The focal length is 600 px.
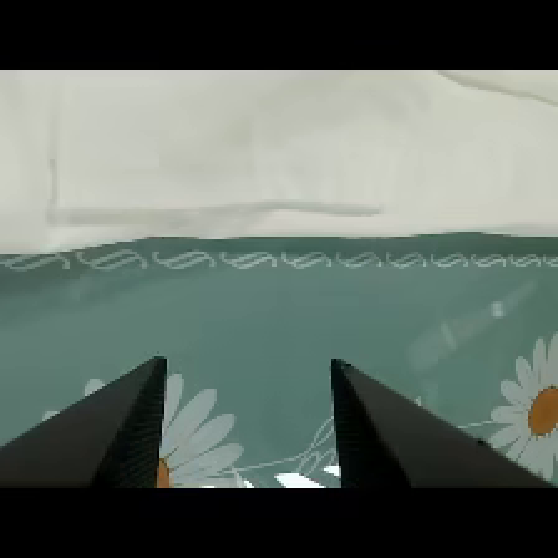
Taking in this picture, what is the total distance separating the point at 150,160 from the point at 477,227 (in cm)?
21.6

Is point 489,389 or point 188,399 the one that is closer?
point 188,399

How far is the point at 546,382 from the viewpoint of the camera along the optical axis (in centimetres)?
44.0

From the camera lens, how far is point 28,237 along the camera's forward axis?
25.5 centimetres

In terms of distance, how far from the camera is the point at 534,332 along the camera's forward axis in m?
0.424

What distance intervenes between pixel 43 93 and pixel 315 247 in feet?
0.506

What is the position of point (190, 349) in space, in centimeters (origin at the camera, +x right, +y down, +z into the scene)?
(-3.5, 3.1, 30.1)

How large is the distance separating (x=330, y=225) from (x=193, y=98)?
3.96 inches

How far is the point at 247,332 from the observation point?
0.315 m

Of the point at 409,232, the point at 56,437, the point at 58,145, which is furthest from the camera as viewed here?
the point at 409,232

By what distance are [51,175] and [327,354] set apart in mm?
177

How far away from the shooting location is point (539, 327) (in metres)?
0.425

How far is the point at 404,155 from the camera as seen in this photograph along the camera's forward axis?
342 millimetres

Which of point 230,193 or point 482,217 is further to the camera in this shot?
point 482,217

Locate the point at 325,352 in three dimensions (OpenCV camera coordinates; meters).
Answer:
(0.037, 0.036, 0.341)

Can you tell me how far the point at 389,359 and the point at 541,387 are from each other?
150 millimetres

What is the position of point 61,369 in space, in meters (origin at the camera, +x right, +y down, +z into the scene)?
(-0.090, 0.037, 0.272)

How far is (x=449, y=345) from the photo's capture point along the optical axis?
38.7cm

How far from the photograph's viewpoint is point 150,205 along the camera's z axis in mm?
278

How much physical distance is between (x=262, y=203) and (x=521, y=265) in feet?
0.672

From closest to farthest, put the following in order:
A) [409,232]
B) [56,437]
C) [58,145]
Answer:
[56,437], [58,145], [409,232]

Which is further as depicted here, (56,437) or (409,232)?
(409,232)

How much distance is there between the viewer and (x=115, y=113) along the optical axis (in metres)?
0.263
